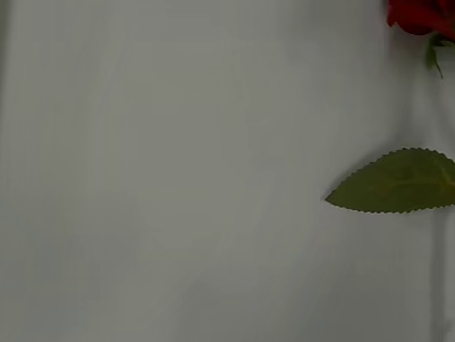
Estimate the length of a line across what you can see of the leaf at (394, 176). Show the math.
True size ≈ 3.0 cm
Edges: (394, 151), (394, 213)
Size in pixels = 213 - 151 = 62 px
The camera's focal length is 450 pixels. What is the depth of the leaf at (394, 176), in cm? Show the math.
Distance = focal length × true size / size in pixels = 450 × 3.0 / 62 = 21.8 cm
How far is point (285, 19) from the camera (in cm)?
20.8
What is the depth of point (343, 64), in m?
0.21
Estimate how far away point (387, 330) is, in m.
0.23
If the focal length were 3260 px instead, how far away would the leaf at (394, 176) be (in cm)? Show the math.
Distance = focal length × true size / size in pixels = 3260 × 3.0 / 62 = 157.7 cm
